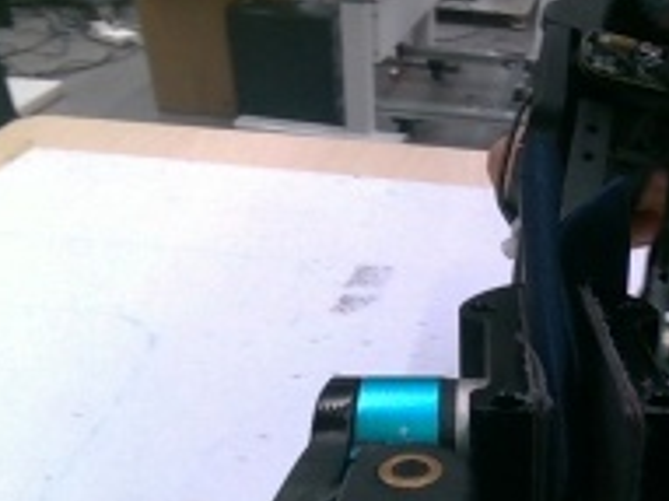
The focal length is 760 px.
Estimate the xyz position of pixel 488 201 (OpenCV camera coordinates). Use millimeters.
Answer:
(109, -35, 531)

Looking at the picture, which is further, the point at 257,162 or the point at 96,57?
the point at 96,57

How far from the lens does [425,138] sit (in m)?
2.192

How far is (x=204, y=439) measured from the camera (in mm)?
349

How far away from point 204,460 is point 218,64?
2.067m

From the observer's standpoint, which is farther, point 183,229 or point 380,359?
point 183,229

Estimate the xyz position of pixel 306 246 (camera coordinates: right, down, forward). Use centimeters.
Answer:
(-1.5, -0.2, 48.8)

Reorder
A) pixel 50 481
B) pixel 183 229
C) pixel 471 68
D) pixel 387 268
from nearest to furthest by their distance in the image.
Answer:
pixel 50 481, pixel 387 268, pixel 183 229, pixel 471 68

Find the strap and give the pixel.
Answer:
[544,289]

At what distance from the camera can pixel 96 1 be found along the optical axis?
10.997ft

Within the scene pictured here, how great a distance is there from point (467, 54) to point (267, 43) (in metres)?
0.745

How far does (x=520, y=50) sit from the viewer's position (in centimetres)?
274.3

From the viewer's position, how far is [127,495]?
1.061 feet

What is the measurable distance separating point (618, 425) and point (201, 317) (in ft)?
1.202

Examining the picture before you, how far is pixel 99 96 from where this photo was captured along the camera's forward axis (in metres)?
2.587

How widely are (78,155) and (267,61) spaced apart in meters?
1.659

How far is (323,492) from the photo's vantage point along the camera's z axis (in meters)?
0.076

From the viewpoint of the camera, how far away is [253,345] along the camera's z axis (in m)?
0.405
